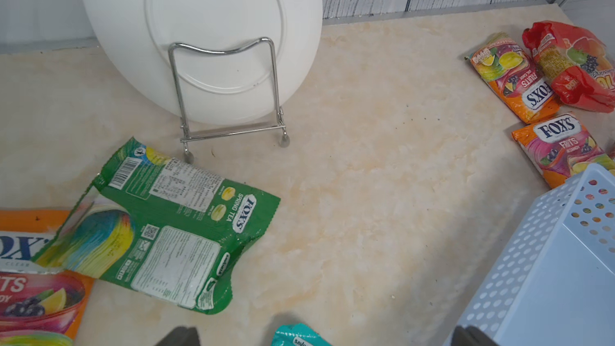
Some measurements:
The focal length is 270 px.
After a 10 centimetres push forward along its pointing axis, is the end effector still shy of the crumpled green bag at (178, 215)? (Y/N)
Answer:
Y
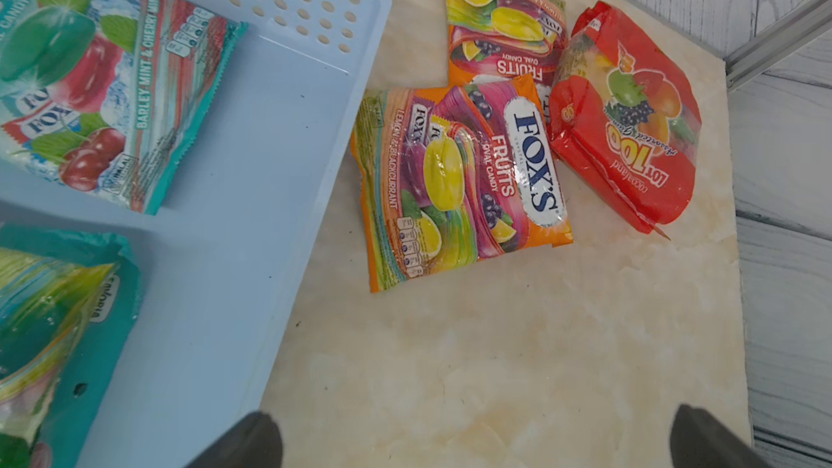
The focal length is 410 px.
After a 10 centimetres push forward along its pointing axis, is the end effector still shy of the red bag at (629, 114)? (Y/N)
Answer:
Y
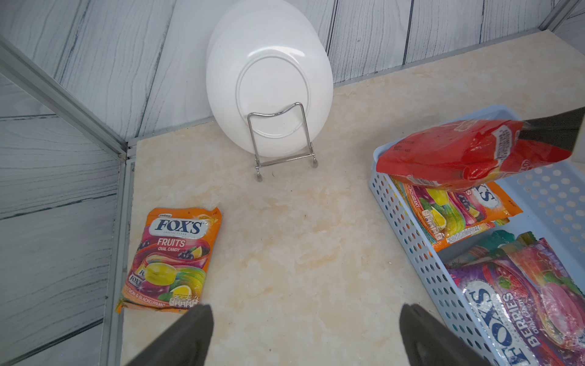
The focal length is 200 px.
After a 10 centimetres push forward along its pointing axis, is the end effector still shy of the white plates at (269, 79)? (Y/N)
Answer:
Y
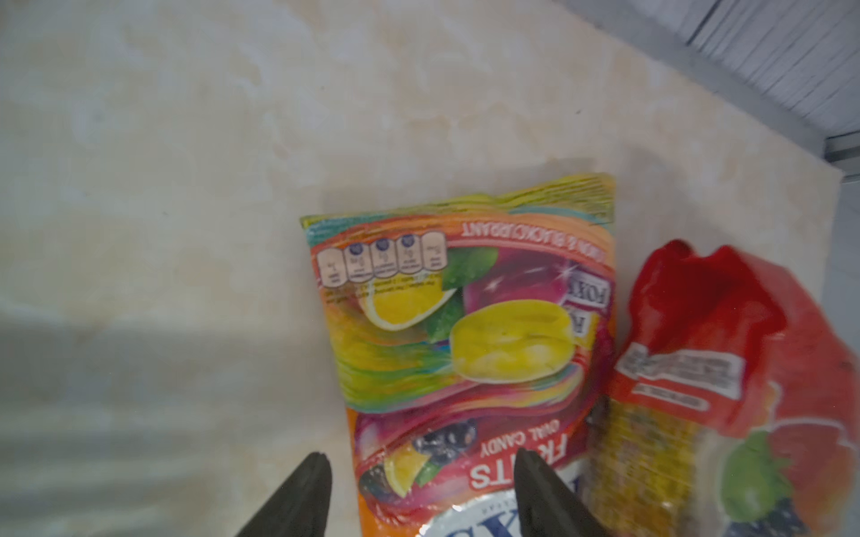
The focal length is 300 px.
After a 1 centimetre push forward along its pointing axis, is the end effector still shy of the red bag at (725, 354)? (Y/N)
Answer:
Y
